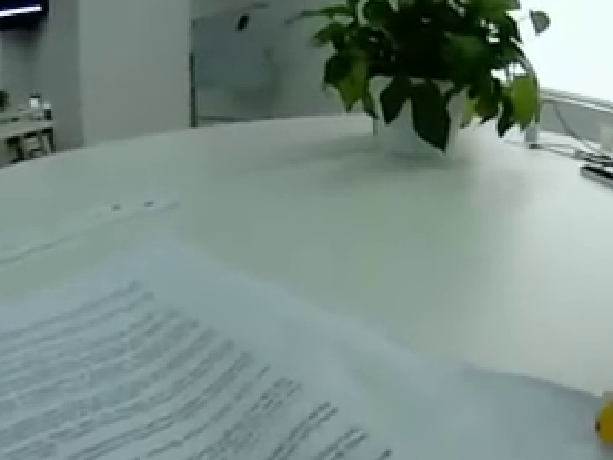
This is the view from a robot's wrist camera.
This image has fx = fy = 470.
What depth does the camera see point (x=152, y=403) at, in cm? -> 15.9 centimeters.
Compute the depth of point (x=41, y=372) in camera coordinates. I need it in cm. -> 17.5 centimeters.
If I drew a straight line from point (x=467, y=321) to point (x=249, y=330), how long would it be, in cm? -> 11.9 centimeters.
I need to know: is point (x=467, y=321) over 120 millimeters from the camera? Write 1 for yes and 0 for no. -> 1
